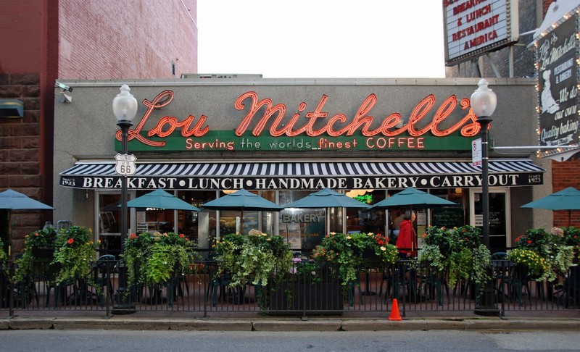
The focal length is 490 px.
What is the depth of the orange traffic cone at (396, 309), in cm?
890.6
